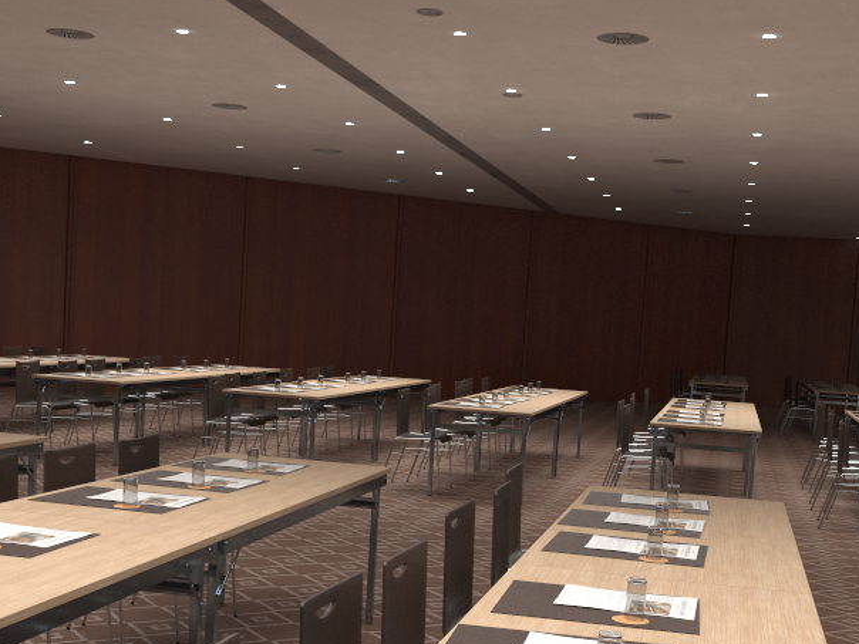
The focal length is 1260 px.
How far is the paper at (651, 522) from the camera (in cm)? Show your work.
Edges: (607, 516), (703, 527)
Physical span ~ 40.8 cm
Span in the image = sqrt((703 - 607)**2 + (527 - 516)**2) = 97 px
Distance = focal length * physical span / span in the image = 1260 * 40.8 / 97 = 530.0 cm
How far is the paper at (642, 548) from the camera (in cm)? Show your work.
Edges: (587, 541), (698, 552)
Physical span ~ 40.9 cm
Span in the image = sqrt((698 - 587)**2 + (552 - 541)**2) = 112 px
Distance = focal length * physical span / span in the image = 1260 * 40.9 / 112 = 460.1 cm
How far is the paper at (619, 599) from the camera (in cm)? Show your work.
Edges: (558, 594), (697, 610)
Physical span ~ 41.0 cm
Span in the image = sqrt((697 - 558)**2 + (610 - 594)**2) = 140 px
Distance = focal length * physical span / span in the image = 1260 * 41.0 / 140 = 369.0 cm
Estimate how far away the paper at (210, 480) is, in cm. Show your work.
Edges: (159, 477), (256, 484)
Physical span ~ 43.9 cm
Span in the image = sqrt((256 - 159)**2 + (484 - 477)**2) = 97 px
Distance = focal length * physical span / span in the image = 1260 * 43.9 / 97 = 570.2 cm
